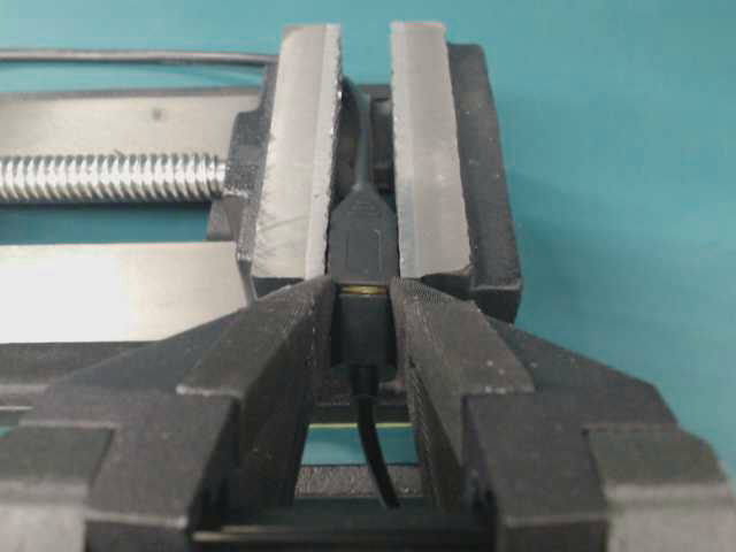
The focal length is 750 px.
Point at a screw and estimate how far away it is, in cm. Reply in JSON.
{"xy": [150, 177], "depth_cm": 23.5}
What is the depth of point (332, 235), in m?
0.194
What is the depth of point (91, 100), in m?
0.294
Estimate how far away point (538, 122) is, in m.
0.325
